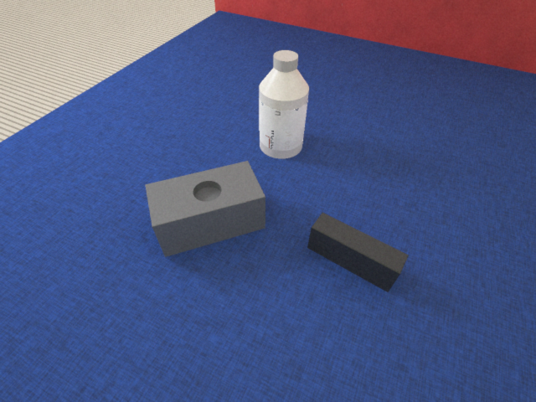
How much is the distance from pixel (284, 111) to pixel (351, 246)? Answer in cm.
19.3
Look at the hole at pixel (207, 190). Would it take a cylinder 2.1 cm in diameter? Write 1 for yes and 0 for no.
1
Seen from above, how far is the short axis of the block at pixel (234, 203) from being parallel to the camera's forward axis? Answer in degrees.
20
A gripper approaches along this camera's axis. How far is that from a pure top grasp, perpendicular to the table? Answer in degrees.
41
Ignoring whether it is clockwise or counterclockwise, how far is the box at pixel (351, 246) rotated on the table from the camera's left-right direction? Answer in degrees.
34
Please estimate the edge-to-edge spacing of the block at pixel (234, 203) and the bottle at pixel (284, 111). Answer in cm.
7.7
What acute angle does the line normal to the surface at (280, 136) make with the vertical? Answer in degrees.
90
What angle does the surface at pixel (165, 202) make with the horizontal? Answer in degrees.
0
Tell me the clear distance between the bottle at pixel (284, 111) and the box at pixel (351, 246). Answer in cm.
13.7
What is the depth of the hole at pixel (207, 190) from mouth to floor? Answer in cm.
1.0
